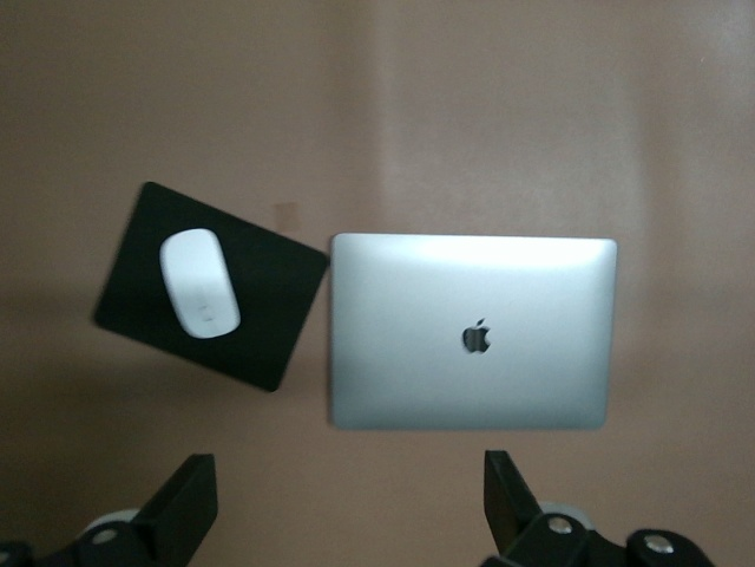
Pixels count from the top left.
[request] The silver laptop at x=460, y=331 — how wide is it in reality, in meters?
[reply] 0.208
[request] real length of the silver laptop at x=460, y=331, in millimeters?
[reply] 304
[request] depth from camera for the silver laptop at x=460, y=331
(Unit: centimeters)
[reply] 48.9
